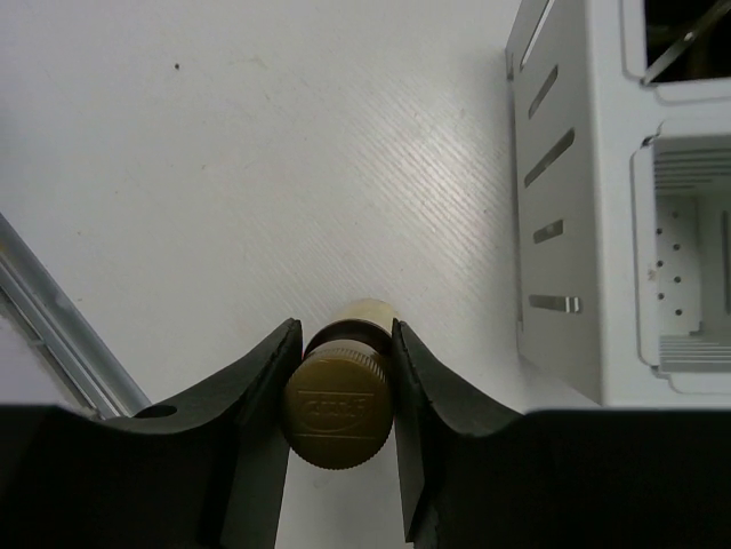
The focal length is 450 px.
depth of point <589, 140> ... 14.7 centimetres.
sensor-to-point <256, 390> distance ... 9.0 centimetres.
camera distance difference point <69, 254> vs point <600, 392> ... 16.8 centimetres.
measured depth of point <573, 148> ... 16.2 centimetres.
